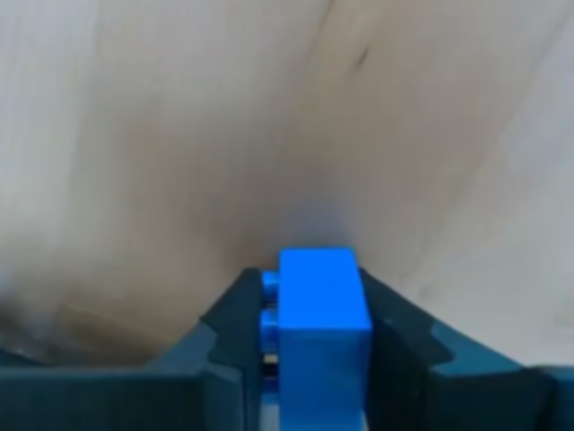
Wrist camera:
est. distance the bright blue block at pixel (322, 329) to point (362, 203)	1.5 inches
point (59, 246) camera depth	4.2 inches
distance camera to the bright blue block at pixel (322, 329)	3.0 inches
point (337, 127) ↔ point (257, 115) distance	0.7 inches
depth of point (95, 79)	3.5 inches
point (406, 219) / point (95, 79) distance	3.3 inches
